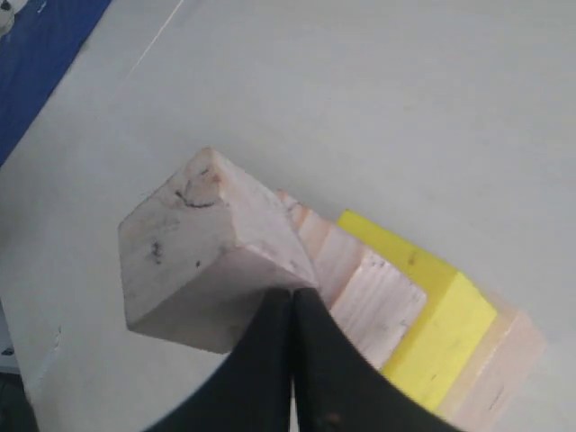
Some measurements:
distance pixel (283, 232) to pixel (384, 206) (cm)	23.8
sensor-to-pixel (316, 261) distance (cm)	13.8
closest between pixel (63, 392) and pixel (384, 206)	pixel (384, 206)
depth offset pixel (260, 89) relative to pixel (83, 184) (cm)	-15.6
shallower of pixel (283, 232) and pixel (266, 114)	pixel (283, 232)
